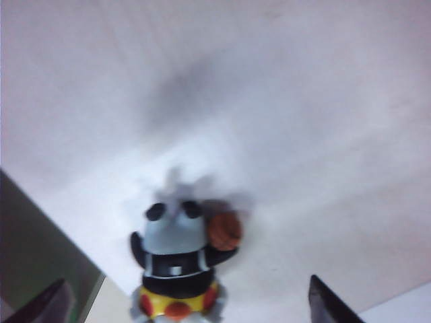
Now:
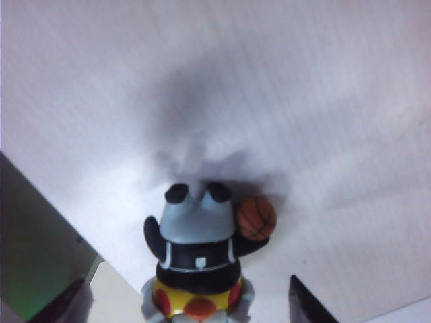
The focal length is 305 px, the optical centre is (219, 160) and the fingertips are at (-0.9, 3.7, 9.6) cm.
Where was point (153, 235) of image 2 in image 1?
[138, 248]
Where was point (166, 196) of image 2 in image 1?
[146, 215]
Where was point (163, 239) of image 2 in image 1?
[146, 251]
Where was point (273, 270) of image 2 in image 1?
[248, 276]
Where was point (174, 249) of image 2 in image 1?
[154, 260]
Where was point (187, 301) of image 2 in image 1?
[167, 304]
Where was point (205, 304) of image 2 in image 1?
[181, 307]
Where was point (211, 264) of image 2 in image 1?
[185, 271]
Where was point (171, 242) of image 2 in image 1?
[152, 254]
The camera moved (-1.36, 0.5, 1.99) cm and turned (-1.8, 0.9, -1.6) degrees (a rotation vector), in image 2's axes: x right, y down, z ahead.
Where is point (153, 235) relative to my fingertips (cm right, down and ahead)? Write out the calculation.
In image 1: (138, 248)
Lens distortion: small
Corrected for the turn = (138, 248) rotated by (1.8, -0.9, 1.6) degrees = (131, 236)
Disparity in x = 131 − 153 = -22 px
Pixels from centre = 131 − 219 = -88 px
Depth = (focal length × move right − pixels from centre × move ahead) / disparity = (305 × (-1.36) − (-88) × 1.99) / (-22) = (-414.8 − (-175.12)) / (-22) = -239.68 / (-22) = 10.9 cm
Right of the camera = (x − centre x) × depth / focal length = (153 − 219) × 10.9 / 305 = -2.4 cm
Down from the camera = (y − centre y) × depth / focal length = (235 − 160) × 10.9 / 305 = 2.7 cm
From the fingertips = (right, down, depth) − fingertips = (-2.4, 2.7, 10.9) − (-0.9, 3.7, 9.6) = (-1.5, -1.0, 1.3) cm
Would closing now pinch that exact spot? no
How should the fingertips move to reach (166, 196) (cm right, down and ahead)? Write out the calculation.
In image 1: (146, 215)
Lens distortion: small
Corrected for the turn = (146, 215) rotated by (1.8, -0.9, 1.6) degrees = (140, 203)
Disparity in x = 140 − 166 = -26 px
Pixels from centre = 140 − 219 = -79 px
Depth = (focal length × move right − pixels from centre × move ahead) / disparity = (305 × (-1.36) − (-79) × 1.99) / (-26) = (-414.8 − (-157.21)) / (-26) = -257.59 / (-26) = 9.9 cm
Right of the camera = (x − centre x) × depth / focal length = (166 − 219) × 9.9 / 305 = -1.7 cm
Down from the camera = (y − centre y) × depth / focal length = (196 − 160) × 9.9 / 305 = 1.2 cm
From the fingertips = (right, down, depth) − fingertips = (-1.7, 1.2, 9.9) − (-0.9, 3.7, 9.6) = (-0.8, -2.5, 0.3) cm
Would closing now pinch that exact spot? no
